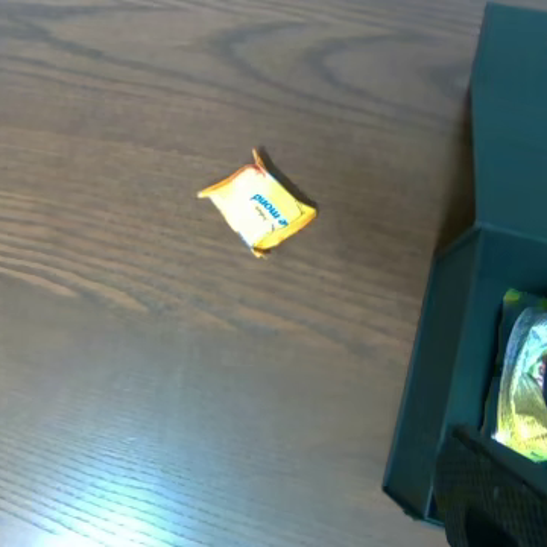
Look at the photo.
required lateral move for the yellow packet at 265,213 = right
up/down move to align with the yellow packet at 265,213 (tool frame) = down by 0.054 metres
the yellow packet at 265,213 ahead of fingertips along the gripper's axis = 0.292 metres
